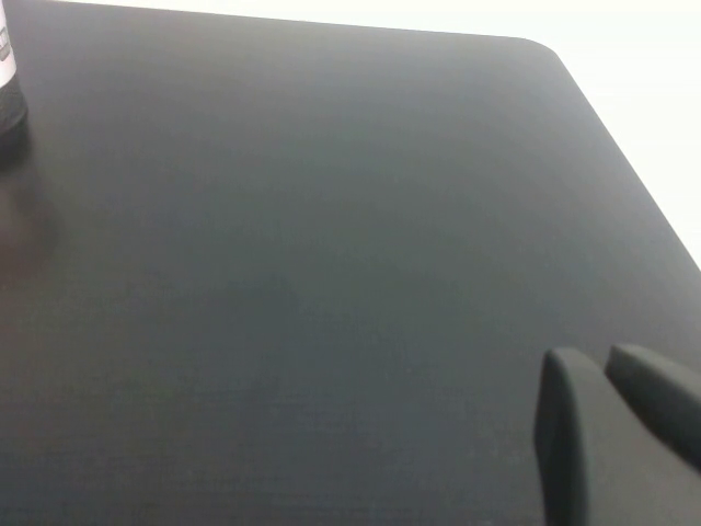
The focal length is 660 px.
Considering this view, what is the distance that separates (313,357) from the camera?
0.285 metres

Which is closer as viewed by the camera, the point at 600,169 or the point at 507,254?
the point at 507,254

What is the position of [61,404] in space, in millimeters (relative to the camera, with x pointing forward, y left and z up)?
(253, 106, -51)

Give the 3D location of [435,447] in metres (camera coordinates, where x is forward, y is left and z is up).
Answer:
(0.260, -0.037, -0.070)

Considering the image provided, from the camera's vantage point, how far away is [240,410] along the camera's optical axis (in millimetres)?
261

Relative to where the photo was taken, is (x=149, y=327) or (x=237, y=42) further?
(x=237, y=42)

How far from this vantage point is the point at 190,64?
46.5cm

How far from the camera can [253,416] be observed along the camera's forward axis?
26.0cm

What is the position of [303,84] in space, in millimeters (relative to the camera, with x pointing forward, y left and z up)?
(465, 26, 131)

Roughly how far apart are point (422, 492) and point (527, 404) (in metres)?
0.066

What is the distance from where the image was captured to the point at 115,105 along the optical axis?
41.3cm

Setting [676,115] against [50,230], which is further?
[676,115]

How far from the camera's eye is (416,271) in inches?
13.22

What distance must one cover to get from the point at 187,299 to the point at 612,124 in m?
0.412

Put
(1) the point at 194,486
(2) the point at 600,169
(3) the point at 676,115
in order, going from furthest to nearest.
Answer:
(3) the point at 676,115, (2) the point at 600,169, (1) the point at 194,486

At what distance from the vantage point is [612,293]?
34.4 cm

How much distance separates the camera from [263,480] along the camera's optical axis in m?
0.241

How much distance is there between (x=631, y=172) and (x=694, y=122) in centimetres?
13.8

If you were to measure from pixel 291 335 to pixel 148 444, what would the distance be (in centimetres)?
7.7

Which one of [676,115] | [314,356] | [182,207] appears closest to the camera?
[314,356]

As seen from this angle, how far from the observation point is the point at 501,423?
27.3 cm

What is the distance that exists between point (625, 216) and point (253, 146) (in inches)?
8.96

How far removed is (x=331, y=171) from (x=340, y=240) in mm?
63
